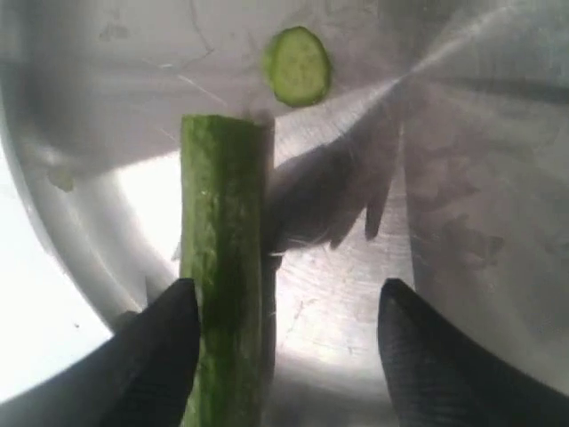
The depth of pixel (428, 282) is 5.9 inches.
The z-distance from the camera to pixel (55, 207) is 6.4 inches.
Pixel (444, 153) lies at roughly 5.8 inches from the camera.
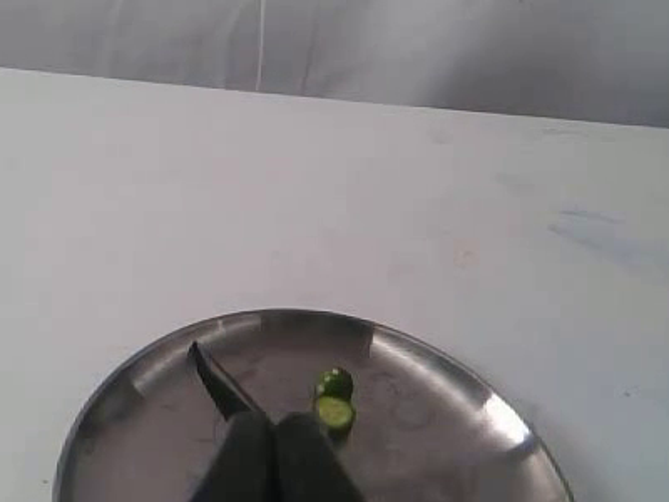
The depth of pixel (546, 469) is 17.7 inches.
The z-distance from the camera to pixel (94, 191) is 24.0 inches.
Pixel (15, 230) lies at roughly 21.8 inches from the camera.
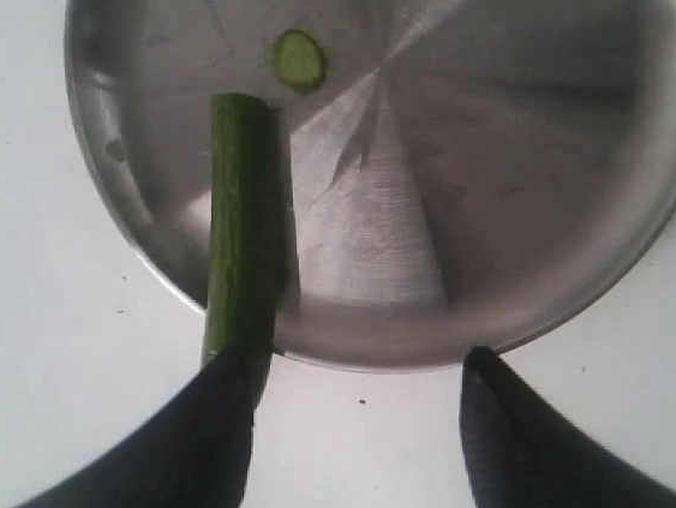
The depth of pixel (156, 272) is 10.6 inches.
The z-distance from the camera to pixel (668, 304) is 9.8 inches.
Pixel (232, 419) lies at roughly 4.0 inches from the camera.
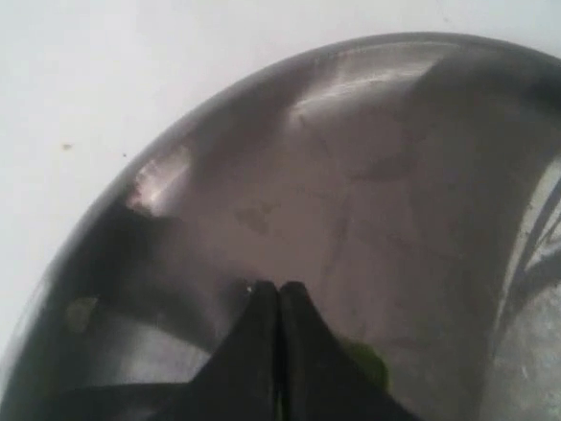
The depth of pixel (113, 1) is 5.7 inches.
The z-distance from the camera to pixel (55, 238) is 5.1 inches.
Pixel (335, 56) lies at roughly 6.3 inches from the camera.
